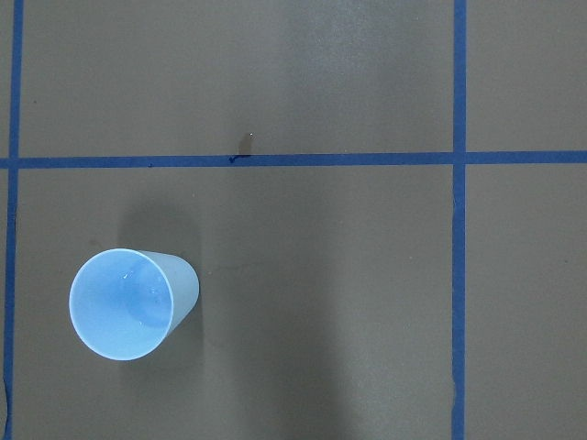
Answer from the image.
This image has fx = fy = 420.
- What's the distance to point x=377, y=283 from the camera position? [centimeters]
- 35.5 centimeters
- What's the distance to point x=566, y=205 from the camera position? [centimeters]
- 33.9 centimeters
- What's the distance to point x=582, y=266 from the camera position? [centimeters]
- 33.7 centimeters
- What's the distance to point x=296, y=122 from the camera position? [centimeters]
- 36.3 centimeters
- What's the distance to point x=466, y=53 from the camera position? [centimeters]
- 34.8 centimeters
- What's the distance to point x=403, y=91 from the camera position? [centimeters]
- 35.4 centimeters
